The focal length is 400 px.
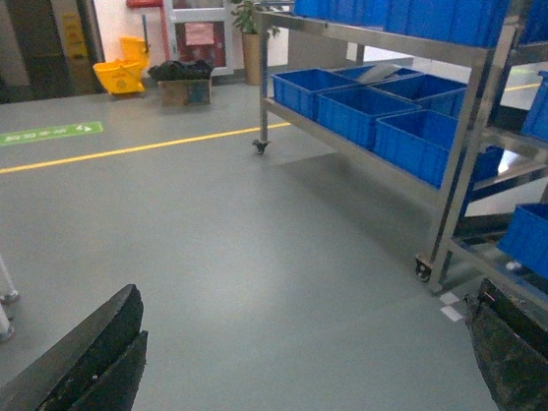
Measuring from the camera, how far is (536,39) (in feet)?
4.332

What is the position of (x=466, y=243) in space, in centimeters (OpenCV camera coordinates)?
(71.5, 14.1, 146.6)

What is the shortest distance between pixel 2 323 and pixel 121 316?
1573 mm

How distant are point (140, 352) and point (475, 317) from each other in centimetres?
8.5

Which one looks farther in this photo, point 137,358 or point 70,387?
point 137,358

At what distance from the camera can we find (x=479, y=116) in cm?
119.4

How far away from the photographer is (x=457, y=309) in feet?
4.833

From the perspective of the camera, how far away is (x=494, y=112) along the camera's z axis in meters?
1.169

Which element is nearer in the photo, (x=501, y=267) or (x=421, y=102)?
(x=501, y=267)

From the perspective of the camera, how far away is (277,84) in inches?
93.87

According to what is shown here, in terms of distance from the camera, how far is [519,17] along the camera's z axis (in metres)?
1.039

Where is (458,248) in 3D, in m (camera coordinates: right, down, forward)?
(0.642, 0.149, 1.373)

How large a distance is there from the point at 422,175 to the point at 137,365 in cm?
158.5

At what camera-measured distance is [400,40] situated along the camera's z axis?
56.37 inches

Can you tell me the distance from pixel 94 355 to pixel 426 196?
153.3 cm

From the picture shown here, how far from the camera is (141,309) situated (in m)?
0.100

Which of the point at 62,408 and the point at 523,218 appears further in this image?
the point at 523,218

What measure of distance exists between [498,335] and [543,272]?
4.615ft

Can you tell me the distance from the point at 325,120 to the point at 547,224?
1.143 metres

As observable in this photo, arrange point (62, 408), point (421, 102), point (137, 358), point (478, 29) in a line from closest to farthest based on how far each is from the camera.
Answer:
point (62, 408), point (137, 358), point (478, 29), point (421, 102)

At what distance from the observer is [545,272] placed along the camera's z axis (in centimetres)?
122.8

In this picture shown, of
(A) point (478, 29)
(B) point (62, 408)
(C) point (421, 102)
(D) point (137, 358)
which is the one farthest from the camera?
(C) point (421, 102)

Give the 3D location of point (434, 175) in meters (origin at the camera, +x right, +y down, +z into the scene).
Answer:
(0.605, -0.113, 1.497)
